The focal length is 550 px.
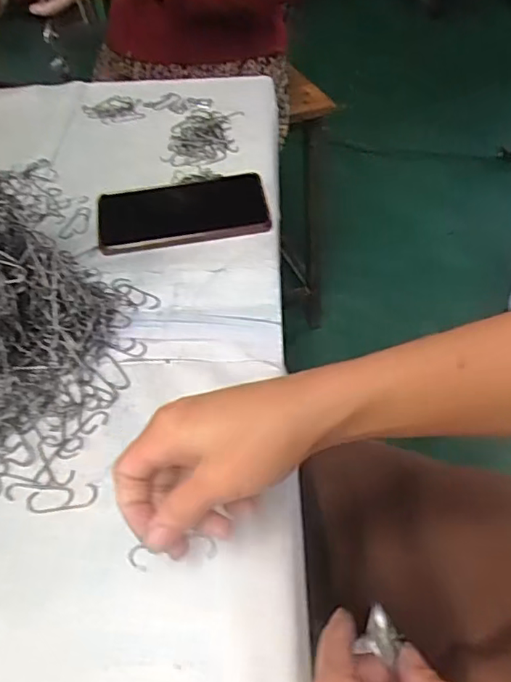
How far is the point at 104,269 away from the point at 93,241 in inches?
1.56

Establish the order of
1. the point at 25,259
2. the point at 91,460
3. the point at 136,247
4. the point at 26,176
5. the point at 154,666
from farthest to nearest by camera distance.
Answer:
the point at 26,176 → the point at 136,247 → the point at 25,259 → the point at 91,460 → the point at 154,666

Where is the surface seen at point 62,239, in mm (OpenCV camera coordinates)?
(-189, -99, 537)

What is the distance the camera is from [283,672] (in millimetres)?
294

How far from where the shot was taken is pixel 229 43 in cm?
90.9

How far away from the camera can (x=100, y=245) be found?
52.0cm

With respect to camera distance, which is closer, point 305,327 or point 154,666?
point 154,666

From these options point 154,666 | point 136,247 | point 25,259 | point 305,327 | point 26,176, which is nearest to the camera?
point 154,666

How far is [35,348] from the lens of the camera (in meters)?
0.426

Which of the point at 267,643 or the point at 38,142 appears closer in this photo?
the point at 267,643

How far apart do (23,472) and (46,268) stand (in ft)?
0.504

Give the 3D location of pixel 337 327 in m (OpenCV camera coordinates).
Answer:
(0.221, -0.038, 1.491)

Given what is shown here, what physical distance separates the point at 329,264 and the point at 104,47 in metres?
0.814

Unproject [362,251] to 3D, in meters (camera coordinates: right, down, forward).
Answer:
(0.328, -0.274, 1.687)

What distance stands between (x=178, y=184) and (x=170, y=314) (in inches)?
7.02

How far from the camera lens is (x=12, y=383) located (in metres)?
0.411

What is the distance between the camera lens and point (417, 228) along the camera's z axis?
185.3 cm

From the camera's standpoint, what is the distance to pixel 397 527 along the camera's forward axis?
1.498ft

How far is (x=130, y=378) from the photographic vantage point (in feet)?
1.388

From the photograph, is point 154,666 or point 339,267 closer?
point 154,666

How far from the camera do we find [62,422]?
398 millimetres

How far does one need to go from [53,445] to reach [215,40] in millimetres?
762

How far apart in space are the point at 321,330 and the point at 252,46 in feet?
2.444
